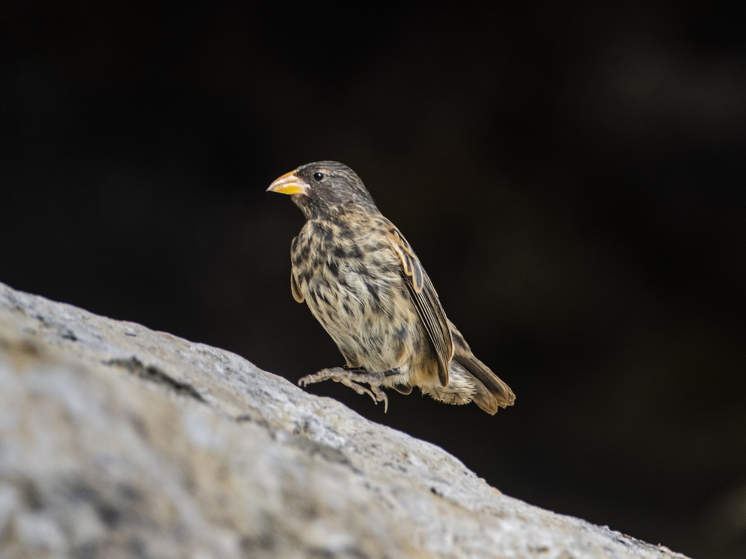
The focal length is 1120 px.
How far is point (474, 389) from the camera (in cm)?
44.6
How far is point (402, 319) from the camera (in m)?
0.417
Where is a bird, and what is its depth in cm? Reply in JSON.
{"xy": [377, 298], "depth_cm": 41.3}
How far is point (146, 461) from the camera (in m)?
0.243
